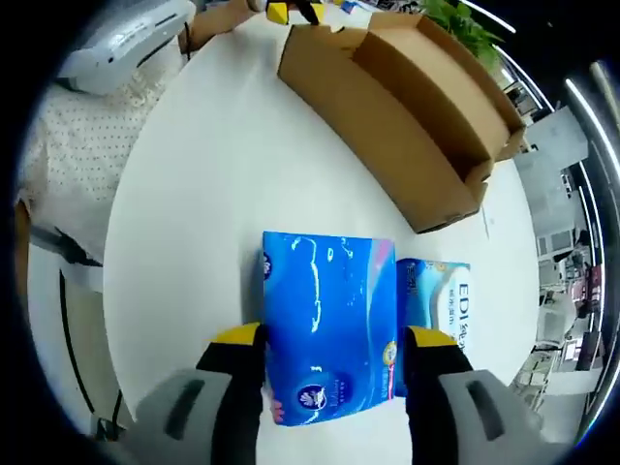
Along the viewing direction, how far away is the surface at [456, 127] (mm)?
About 226 mm.
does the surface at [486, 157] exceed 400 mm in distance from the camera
No.
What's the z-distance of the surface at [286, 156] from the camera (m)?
About 0.195 m.
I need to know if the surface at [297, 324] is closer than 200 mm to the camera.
Yes.
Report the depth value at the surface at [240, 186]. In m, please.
About 0.172 m.
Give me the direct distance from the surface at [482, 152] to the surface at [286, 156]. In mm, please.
About 276 mm.
